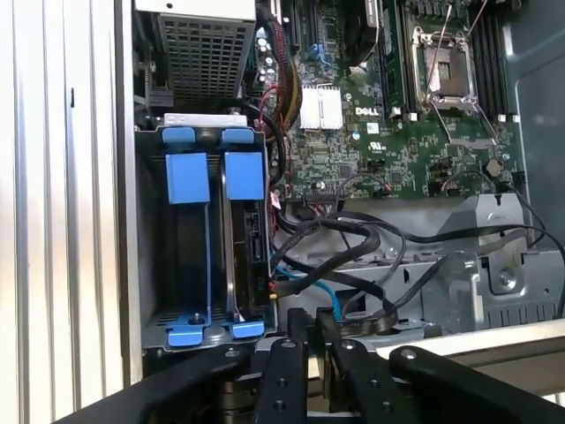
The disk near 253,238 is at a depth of 19.3 cm.
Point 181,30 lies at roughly 19.6 cm from the camera.
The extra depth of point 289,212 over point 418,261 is 5.9 cm.
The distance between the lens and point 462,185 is 38.7 cm.
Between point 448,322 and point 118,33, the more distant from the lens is point 448,322.
